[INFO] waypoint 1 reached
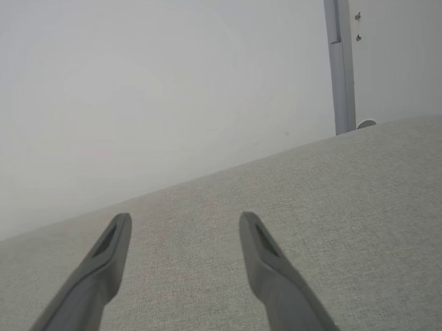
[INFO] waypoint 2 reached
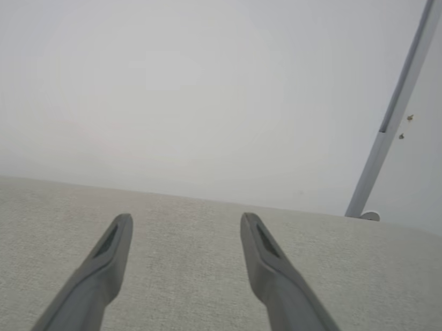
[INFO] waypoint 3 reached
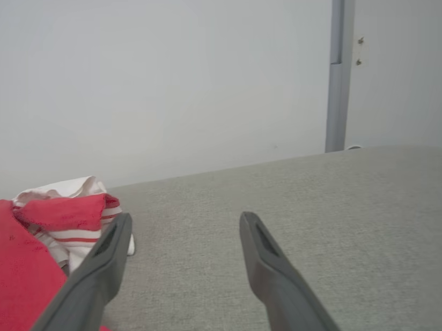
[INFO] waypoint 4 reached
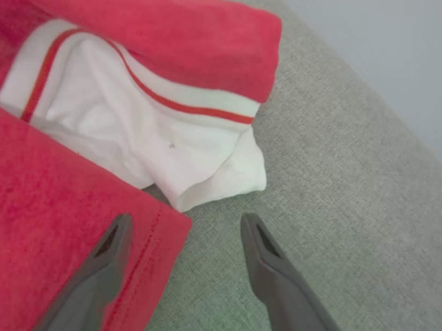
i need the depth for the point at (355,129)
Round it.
about 8 inches
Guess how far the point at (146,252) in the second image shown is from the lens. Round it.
about 11 inches
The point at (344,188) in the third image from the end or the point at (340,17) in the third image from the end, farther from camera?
the point at (344,188) in the third image from the end
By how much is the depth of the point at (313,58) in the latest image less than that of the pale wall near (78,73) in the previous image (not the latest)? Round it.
10 inches
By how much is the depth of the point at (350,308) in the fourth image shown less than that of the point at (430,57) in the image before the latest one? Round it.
17 inches
